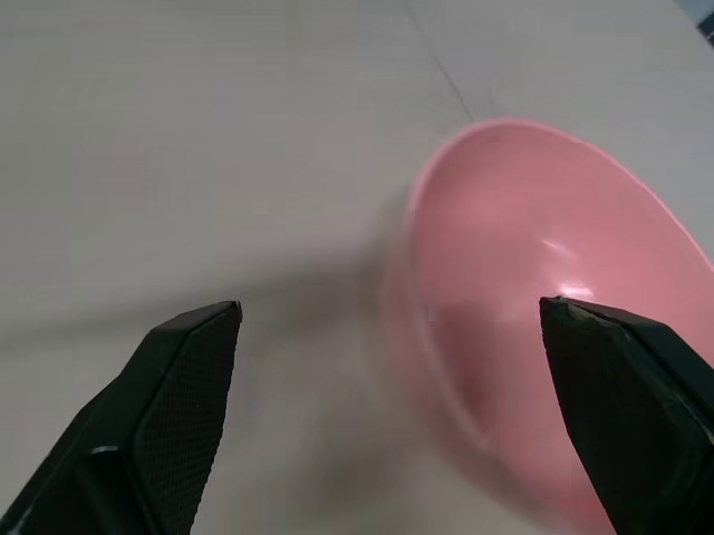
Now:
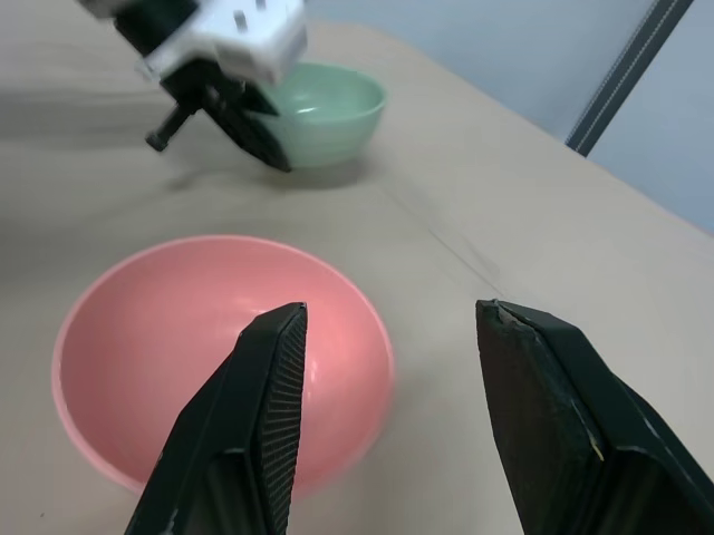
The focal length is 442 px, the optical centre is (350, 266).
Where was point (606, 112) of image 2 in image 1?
out of view
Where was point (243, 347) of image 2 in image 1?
on the gripper
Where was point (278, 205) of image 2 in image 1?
out of view
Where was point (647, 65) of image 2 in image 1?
out of view
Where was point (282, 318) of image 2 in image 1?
on the gripper
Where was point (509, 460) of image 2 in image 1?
on the gripper
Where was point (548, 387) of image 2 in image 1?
on the gripper
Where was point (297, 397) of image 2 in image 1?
on the gripper
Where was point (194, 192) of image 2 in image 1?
out of view
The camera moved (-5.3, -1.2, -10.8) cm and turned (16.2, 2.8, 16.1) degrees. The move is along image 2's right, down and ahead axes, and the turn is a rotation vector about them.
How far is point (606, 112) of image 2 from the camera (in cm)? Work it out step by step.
In image 1: out of view, so can't triangulate
Depth by eye ≈ 83.6 cm
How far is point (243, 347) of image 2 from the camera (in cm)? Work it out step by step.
In image 1: it moves with the camera, so can't triangulate
Depth by eye ≈ 7.5 cm
